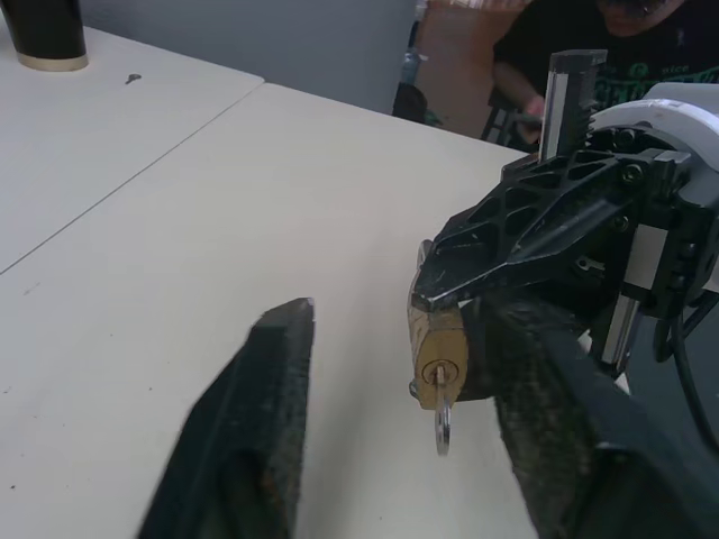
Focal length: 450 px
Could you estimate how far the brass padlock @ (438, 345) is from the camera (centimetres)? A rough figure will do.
9 cm, roughly.
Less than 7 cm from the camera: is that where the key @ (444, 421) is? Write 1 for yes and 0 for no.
0
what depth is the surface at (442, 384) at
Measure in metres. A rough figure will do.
I'd say 0.09 m.
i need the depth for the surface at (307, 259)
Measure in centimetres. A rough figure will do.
About 31 cm.
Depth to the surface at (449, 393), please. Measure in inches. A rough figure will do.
Approximately 4 in.
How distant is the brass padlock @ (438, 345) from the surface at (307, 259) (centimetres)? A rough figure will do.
Around 23 cm, point to point.
